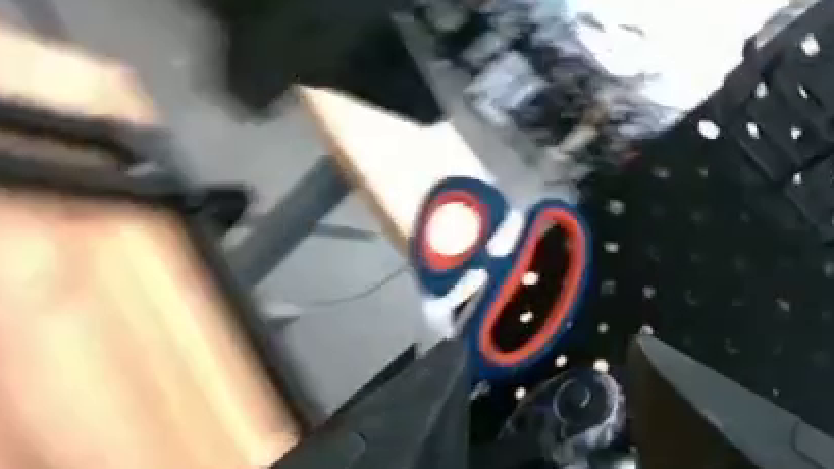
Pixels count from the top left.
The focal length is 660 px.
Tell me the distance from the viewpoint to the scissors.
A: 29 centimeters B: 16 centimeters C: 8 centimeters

A

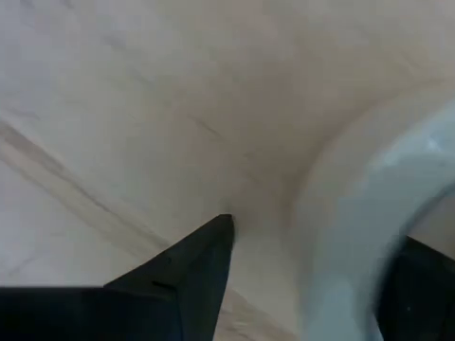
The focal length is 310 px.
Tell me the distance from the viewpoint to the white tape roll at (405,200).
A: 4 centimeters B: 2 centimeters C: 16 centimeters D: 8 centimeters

D

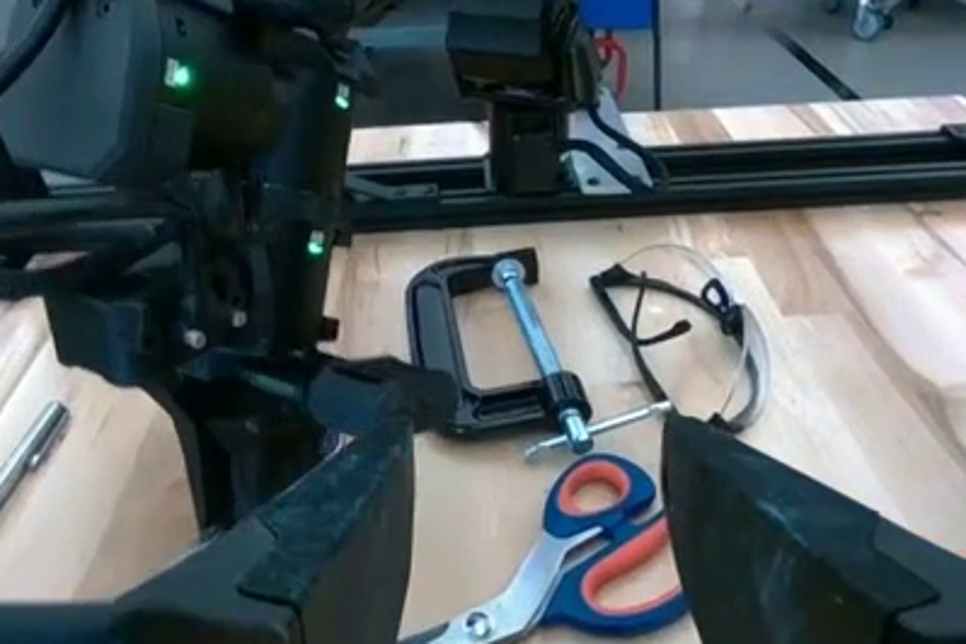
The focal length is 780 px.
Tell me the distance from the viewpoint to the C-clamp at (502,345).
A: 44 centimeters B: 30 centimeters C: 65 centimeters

A

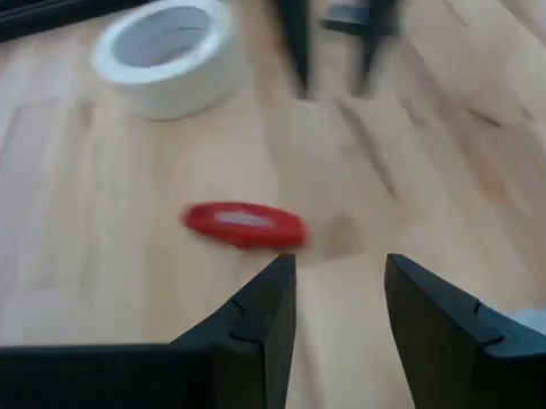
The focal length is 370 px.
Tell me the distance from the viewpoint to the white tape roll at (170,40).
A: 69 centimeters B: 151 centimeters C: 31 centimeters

C

